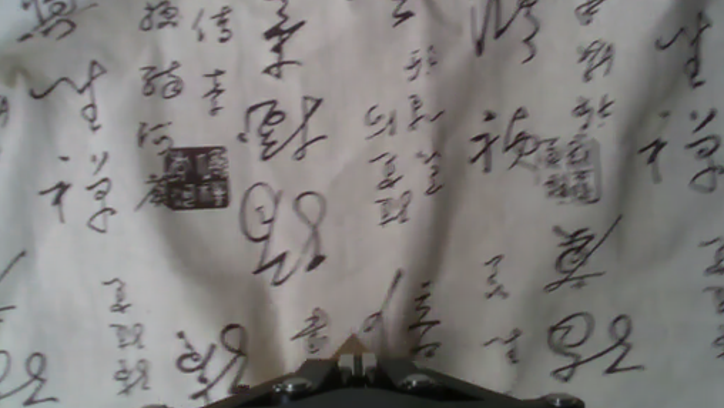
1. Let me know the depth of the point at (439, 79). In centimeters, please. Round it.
Approximately 31 centimeters.
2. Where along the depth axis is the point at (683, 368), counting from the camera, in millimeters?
Approximately 314 millimeters.
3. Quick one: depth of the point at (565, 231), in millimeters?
Approximately 314 millimeters.
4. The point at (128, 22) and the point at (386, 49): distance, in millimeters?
Approximately 129 millimeters.
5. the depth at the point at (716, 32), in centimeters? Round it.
Approximately 31 centimeters.
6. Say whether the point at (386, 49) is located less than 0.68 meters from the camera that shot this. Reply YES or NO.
YES.
